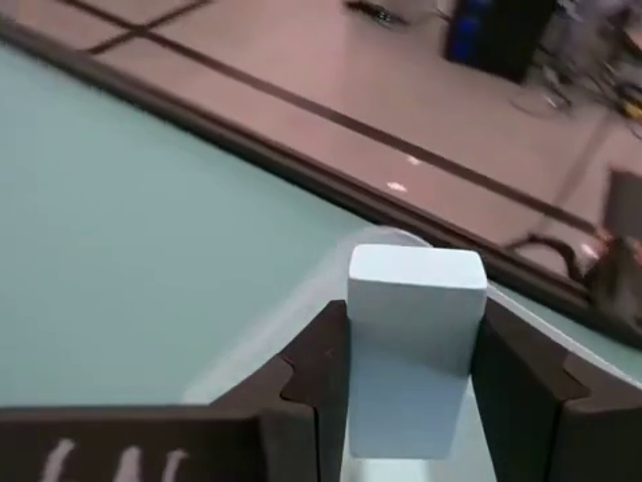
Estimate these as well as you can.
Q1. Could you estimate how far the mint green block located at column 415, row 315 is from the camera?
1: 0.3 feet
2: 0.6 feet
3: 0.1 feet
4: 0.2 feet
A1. 1: 0.3 feet

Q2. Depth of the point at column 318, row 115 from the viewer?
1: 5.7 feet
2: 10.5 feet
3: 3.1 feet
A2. 1: 5.7 feet

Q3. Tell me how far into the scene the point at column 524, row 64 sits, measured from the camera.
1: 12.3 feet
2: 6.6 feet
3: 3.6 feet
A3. 2: 6.6 feet

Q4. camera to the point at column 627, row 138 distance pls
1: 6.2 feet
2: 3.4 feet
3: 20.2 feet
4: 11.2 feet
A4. 1: 6.2 feet

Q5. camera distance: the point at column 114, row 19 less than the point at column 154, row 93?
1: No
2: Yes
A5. 1: No

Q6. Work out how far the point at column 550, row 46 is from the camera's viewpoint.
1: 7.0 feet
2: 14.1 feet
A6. 1: 7.0 feet

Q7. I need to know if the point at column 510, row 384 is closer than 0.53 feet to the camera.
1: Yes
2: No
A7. 1: Yes

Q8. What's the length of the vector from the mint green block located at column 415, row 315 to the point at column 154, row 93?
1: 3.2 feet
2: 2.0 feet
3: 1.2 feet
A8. 3: 1.2 feet

